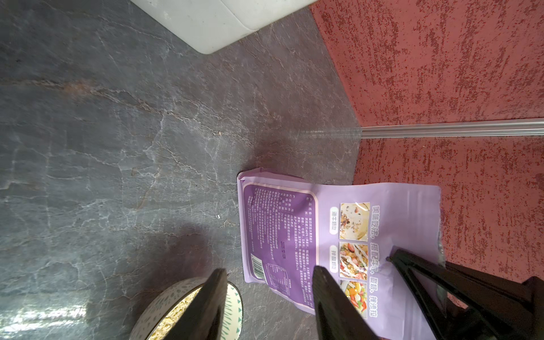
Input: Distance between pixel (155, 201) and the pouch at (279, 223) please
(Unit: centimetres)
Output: About 14 centimetres.
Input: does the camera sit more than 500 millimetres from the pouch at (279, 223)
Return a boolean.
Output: False
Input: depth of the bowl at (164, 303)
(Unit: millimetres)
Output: It's about 161 millimetres away.
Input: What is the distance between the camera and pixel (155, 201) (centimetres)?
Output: 19 centimetres or so.
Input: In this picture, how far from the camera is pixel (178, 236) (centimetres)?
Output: I'd estimate 21 centimetres.
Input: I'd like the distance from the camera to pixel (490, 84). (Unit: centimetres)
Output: About 46 centimetres from the camera.
